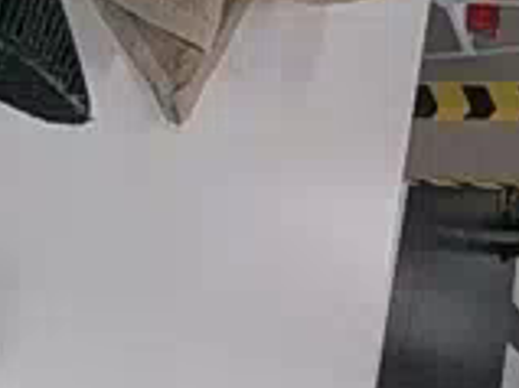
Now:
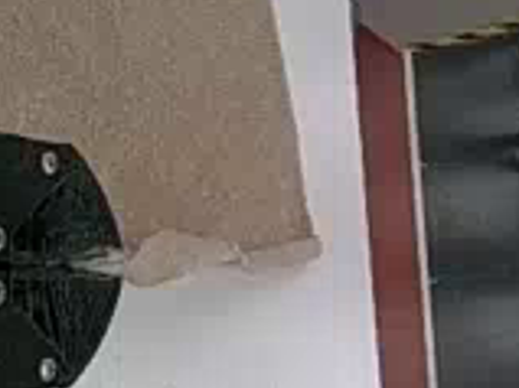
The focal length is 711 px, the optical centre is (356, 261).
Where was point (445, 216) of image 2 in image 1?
[403, 342]
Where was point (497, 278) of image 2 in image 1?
out of view
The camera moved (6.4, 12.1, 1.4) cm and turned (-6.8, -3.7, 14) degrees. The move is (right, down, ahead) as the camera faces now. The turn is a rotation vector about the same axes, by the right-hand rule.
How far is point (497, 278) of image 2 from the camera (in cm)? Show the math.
Same point in image 1: out of view, so can't triangulate
Estimated depth ~ 437.0 cm
